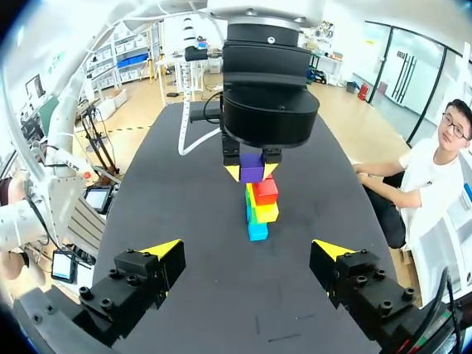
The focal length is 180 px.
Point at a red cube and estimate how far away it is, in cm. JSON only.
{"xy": [266, 191], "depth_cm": 25.7}
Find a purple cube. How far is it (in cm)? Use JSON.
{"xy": [251, 160], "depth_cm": 24.5}
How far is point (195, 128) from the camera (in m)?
0.549
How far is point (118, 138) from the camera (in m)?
1.617
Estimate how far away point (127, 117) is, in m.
1.936
